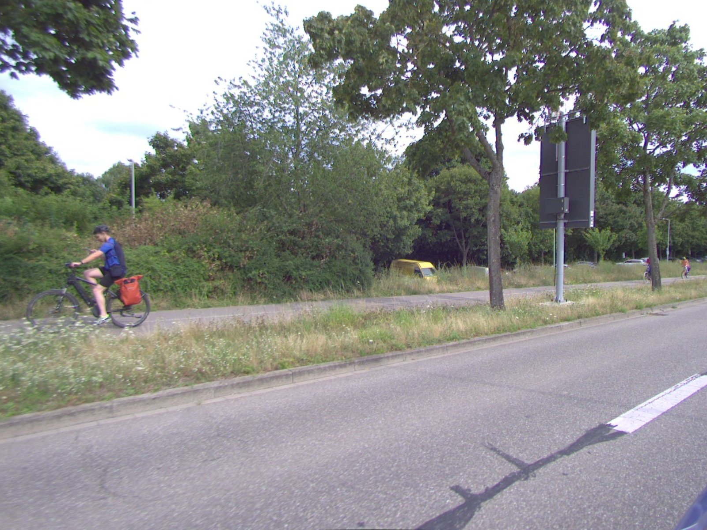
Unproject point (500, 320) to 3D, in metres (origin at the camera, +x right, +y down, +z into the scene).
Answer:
(3.09, 1.13, 9.10)

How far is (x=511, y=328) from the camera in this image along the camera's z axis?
8.84m

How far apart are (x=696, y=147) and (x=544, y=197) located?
1224 cm

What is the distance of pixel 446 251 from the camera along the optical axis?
4696 centimetres

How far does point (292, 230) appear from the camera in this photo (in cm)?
1552

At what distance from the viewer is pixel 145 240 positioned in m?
12.9

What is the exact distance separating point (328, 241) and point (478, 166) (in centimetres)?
568

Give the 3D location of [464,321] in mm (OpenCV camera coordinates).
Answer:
(2187, 1071, 8538)

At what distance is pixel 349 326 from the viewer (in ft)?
26.4

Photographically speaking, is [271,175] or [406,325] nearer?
[406,325]

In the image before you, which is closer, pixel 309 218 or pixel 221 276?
pixel 221 276

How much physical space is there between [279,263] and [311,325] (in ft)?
24.1

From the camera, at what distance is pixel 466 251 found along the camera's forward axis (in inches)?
1652

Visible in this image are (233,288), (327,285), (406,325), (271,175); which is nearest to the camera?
(406,325)

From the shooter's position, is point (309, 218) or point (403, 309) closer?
point (403, 309)

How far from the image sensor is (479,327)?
8.50m

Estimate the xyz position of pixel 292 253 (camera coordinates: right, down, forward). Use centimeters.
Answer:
(-198, -37, 1441)

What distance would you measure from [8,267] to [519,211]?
45.9 m

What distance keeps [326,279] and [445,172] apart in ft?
95.7

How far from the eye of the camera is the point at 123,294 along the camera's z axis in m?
8.49

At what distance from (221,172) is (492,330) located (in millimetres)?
13006

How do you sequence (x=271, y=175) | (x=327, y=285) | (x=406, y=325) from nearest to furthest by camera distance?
(x=406, y=325)
(x=327, y=285)
(x=271, y=175)

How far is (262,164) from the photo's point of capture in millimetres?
15726
